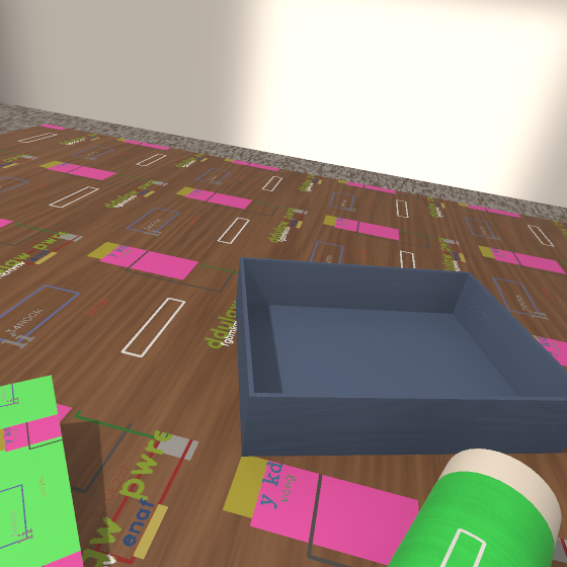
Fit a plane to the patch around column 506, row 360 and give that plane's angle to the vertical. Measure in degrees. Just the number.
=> 0
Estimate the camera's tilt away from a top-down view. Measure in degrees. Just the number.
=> 60
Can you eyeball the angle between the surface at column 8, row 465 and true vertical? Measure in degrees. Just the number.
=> 78
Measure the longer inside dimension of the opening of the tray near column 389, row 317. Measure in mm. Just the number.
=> 167
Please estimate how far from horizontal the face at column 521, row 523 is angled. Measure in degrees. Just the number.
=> 18
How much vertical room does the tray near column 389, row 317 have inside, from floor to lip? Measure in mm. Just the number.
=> 36
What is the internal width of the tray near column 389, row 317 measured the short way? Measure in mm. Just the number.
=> 126
